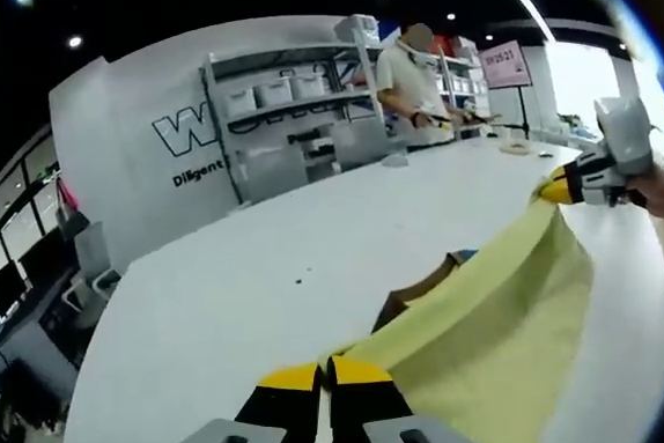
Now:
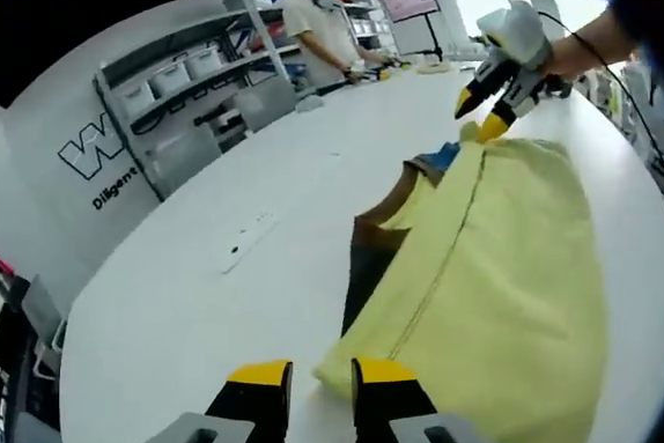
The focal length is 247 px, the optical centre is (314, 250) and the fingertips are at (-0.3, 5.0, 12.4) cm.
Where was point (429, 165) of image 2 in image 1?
[463, 261]
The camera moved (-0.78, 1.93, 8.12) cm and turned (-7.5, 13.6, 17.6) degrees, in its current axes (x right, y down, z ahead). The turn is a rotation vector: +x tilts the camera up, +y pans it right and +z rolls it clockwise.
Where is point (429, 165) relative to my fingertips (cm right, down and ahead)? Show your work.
Same point in image 1: (463, 261)
Lens distortion: too large to triangulate
Depth by eye ≈ 24.8 cm
Right of the camera ≈ 13.1 cm
Down from the camera ≈ -9.7 cm
Offset = (right, down, depth) − fingertips = (13.1, -9.7, 24.8) − (-0.3, 5.0, 12.4) = (13.4, -14.7, 12.4) cm
Would the fingertips close on that exact spot? no
